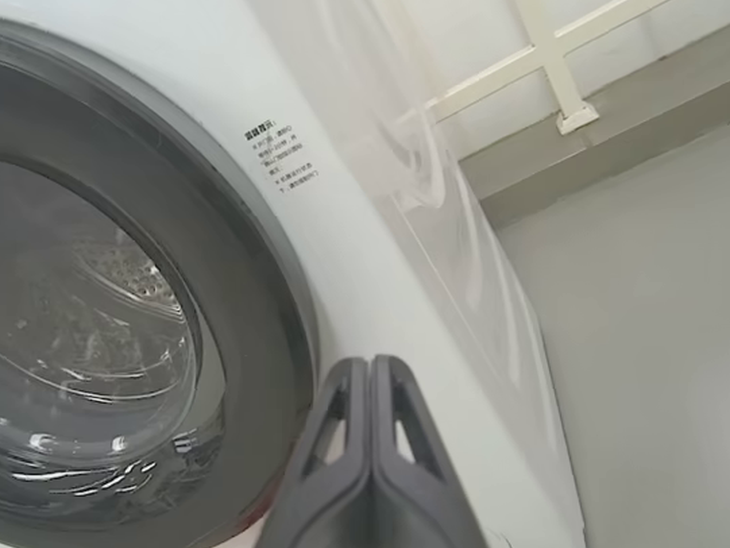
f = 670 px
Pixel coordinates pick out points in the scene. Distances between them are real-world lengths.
distance between the point at <626, 143> and the point at <359, 165> - 0.90 m.
the point at <157, 227> depth estimate - 0.43 m.
viewer distance to the point at <359, 165> - 0.46 m.
3D distance between the point at <157, 227> and the point at <132, 375> - 0.21 m.
